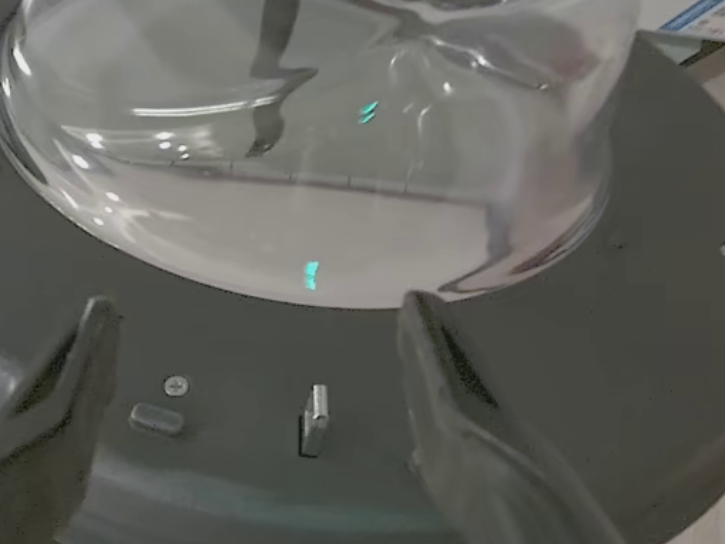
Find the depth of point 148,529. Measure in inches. 6.9 in
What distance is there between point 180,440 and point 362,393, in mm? 51 mm
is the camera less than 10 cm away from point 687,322 no
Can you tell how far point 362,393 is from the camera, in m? 0.198 m
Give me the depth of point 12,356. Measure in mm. 178 mm
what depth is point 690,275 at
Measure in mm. 249 mm
